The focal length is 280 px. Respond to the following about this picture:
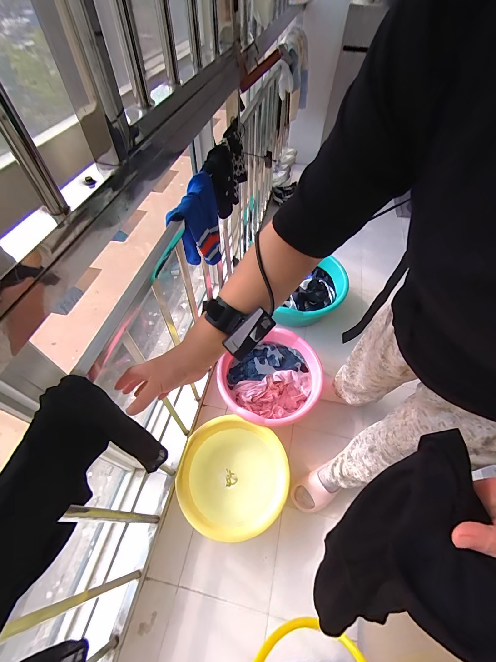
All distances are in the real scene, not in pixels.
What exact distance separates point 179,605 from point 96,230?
1.149 metres

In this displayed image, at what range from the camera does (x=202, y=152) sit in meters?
1.082

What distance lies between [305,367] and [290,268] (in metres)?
0.941

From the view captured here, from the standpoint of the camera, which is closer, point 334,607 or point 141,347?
point 334,607

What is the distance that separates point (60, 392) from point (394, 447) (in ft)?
2.364

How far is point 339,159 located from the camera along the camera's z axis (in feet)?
0.902

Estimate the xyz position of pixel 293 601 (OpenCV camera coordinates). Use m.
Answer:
(0.138, 0.826, 0.845)

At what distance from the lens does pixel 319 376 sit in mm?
1196

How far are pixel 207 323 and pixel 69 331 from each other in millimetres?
1175

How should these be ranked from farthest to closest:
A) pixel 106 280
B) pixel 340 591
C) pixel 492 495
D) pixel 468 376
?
pixel 106 280, pixel 340 591, pixel 468 376, pixel 492 495

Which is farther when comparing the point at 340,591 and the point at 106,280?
the point at 106,280

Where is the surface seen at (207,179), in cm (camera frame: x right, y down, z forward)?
(-10.3, -38.3, 70.0)

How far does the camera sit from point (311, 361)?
4.093 feet

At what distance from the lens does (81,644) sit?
0.492 m

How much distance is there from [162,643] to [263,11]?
1883 mm

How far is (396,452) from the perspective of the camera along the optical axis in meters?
0.684

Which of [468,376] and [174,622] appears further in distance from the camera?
[174,622]

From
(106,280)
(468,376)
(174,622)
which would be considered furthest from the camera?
(106,280)

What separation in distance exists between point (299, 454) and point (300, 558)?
331 mm

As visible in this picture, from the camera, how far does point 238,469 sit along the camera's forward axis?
1.083m

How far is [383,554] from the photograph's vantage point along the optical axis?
0.391m

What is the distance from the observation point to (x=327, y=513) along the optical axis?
1014 mm

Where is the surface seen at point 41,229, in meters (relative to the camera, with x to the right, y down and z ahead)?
(-0.240, -0.118, 0.322)
